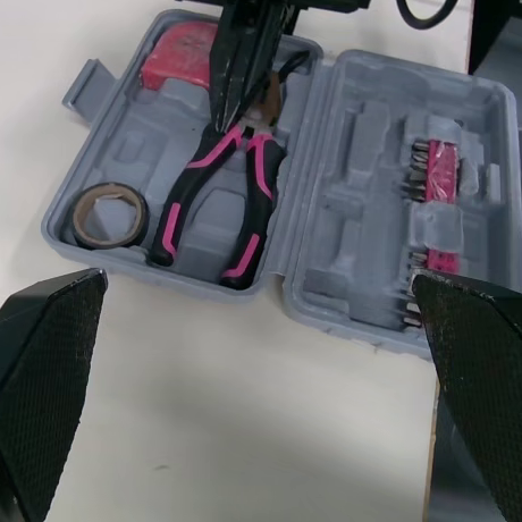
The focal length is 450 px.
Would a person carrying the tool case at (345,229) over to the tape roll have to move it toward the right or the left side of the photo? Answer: left
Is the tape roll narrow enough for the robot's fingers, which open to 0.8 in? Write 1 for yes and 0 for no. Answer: 0
